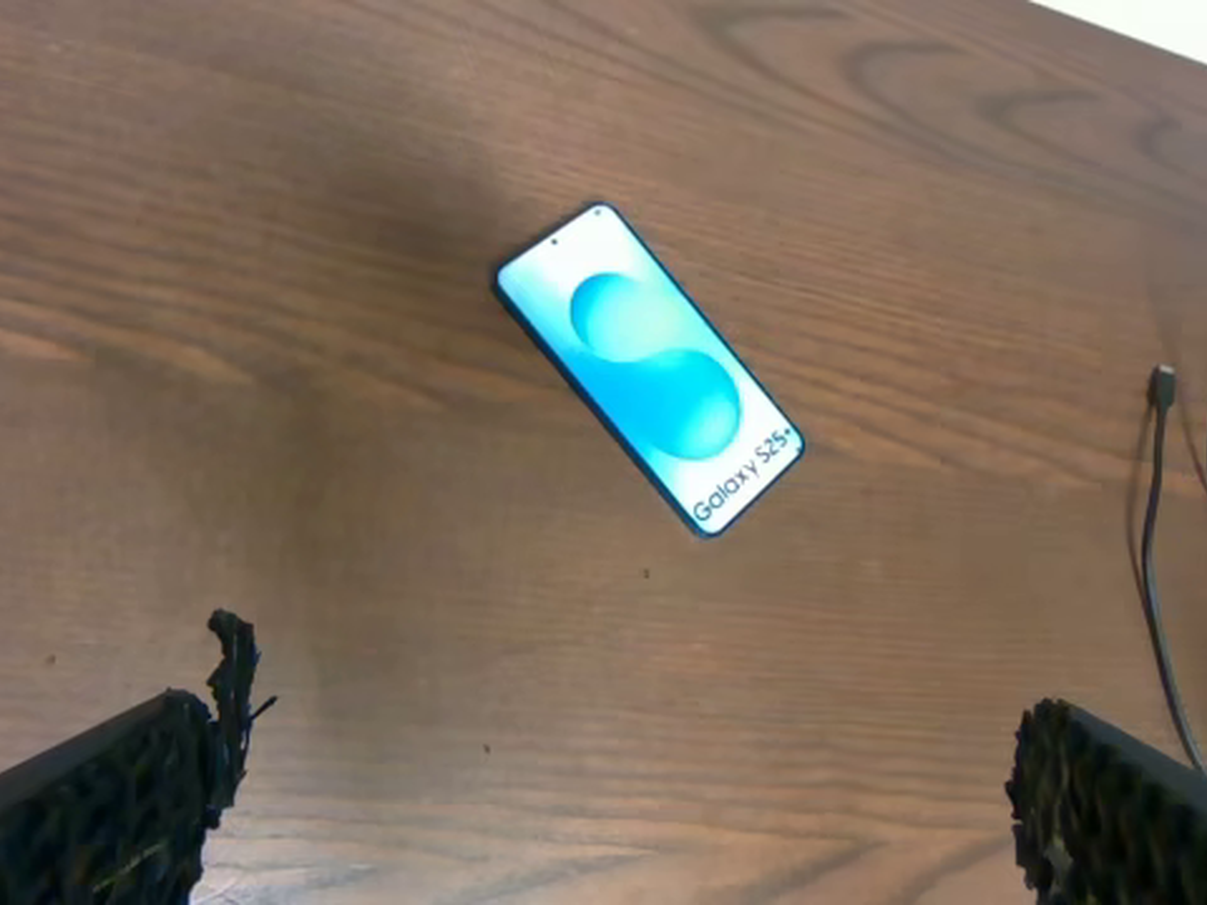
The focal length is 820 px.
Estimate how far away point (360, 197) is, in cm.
36.3
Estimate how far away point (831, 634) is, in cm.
38.5
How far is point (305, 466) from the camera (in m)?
0.326
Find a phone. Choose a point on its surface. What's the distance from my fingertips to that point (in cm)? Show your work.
Where the fingertips would meet: pixel (616, 742), depth: about 9.5 cm
Phone: pixel (594, 297), depth: about 38.0 cm
Ahead = object depth - fingertip depth = 38.0 - 9.5 = 28.5 cm
Right of the fingertips: about -1.3 cm
Down from the fingertips: about -10.6 cm
Straight-line distance = sqrt(ahead^2 + right^2 + down^2) = sqrt(28.5^2 + (-1.3)^2 + (-10.6)^2) = 30.4 cm
